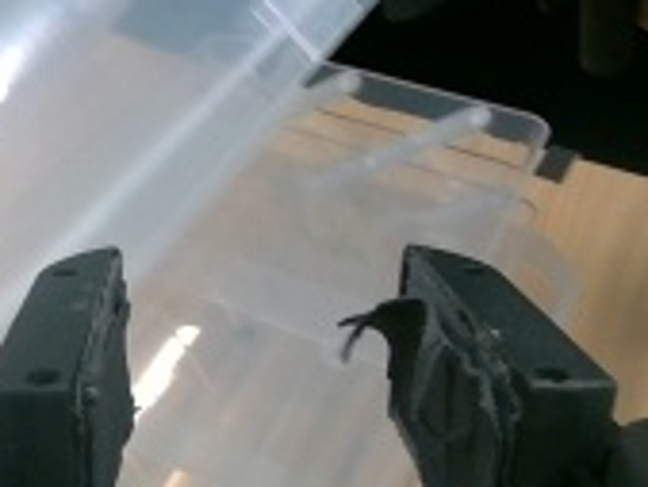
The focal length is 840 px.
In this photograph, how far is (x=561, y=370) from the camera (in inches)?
3.32

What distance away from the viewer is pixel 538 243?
1.323 feet

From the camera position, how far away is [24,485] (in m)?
0.076

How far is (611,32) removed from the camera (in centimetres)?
40.7

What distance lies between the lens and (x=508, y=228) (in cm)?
41.3

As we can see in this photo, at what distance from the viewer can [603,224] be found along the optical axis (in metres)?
0.598

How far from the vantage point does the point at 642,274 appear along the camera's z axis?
1.840 feet
